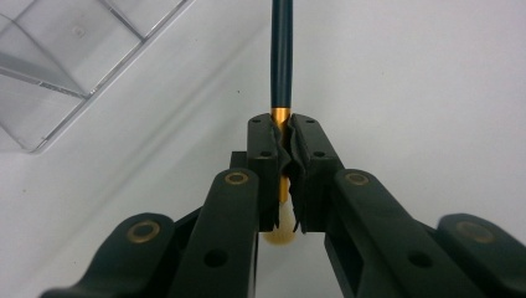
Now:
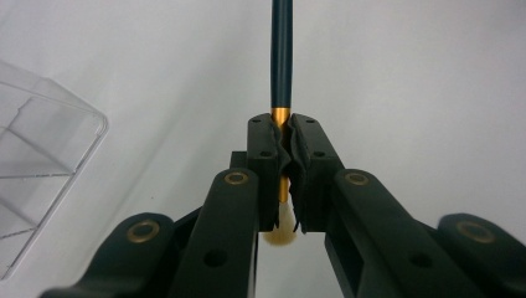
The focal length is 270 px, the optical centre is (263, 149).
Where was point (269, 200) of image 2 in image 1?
on the gripper
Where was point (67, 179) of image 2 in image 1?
[133, 47]
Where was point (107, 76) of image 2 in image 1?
out of view
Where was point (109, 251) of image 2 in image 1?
on the gripper
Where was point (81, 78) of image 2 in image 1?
out of view
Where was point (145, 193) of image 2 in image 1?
[229, 85]
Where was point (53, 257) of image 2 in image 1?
[99, 141]
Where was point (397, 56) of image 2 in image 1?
out of view
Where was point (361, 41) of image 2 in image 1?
out of view
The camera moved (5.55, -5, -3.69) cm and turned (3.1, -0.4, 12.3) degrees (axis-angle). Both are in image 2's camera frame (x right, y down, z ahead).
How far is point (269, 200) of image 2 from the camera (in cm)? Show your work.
Match in image 1: it moves with the camera, so can't triangulate
Depth by eye ≈ 8.3 cm
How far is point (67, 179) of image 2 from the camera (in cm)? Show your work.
Match in image 1: (133, 47)
Lens distortion: small
With the camera's turn undone = (133, 47) rotated by (-3.1, 0.4, -12.3) degrees = (121, 93)
Shift in y = 93 - 179 = -86 px
Pixels from centre = 93 - 149 = -56 px
Depth = (focal length · move down - pixels from centre · move ahead) / shift = (270 · (-5) - (-56) · (-3.69)) / (-86) = (-1350 - 206.64) / (-86) = -1556.64 / (-86) = 18.1 cm
